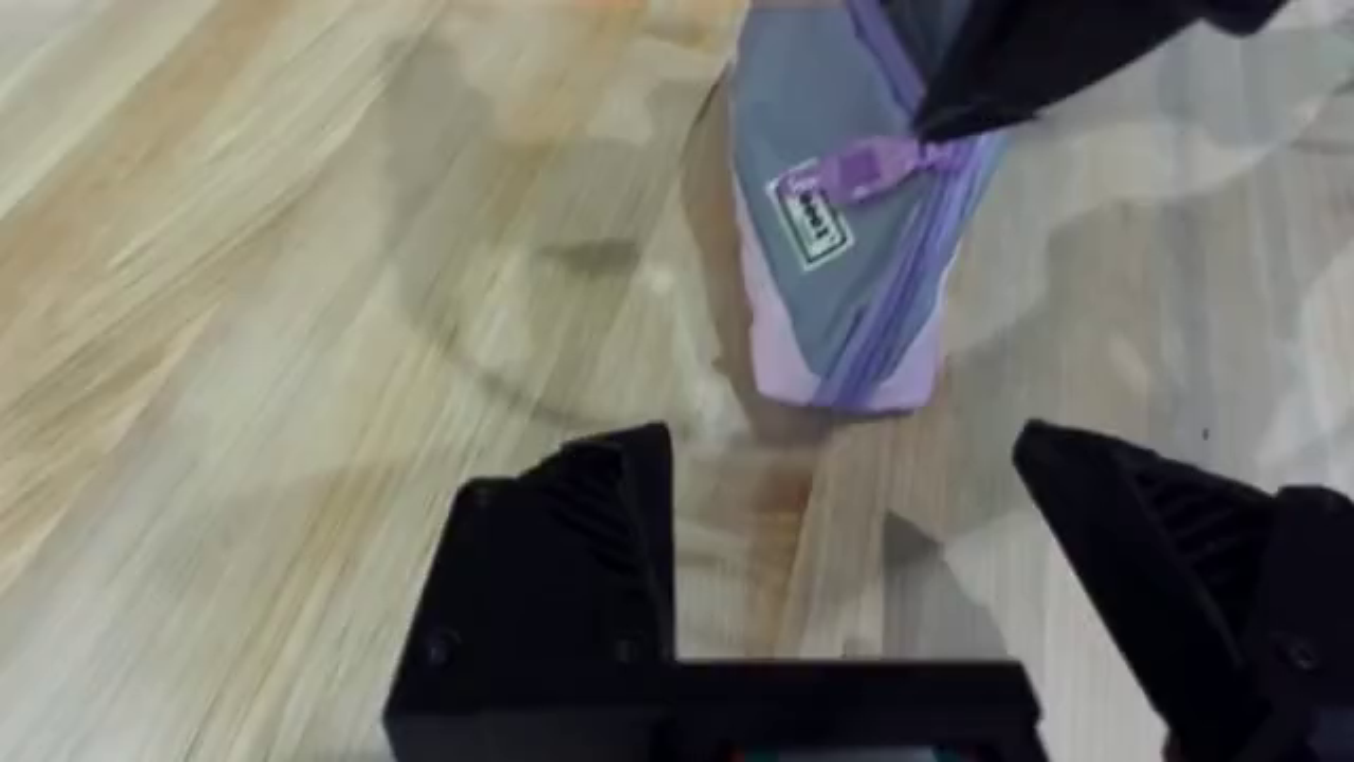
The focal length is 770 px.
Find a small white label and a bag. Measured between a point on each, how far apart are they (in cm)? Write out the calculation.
Small white label: pixel (815, 225), depth ≈ 27.5 cm
Bag: pixel (857, 197), depth ≈ 26.3 cm
Offset across the image ≈ 1.4 cm
Depth offset = 27.5 - 26.3 = 1.2 cm
Distance = √(offset across the image² + depth offset²) = √(1.4² + 1.2²) = 1.8 cm
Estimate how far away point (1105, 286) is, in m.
0.351
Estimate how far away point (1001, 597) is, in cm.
27.4
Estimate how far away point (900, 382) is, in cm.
27.8
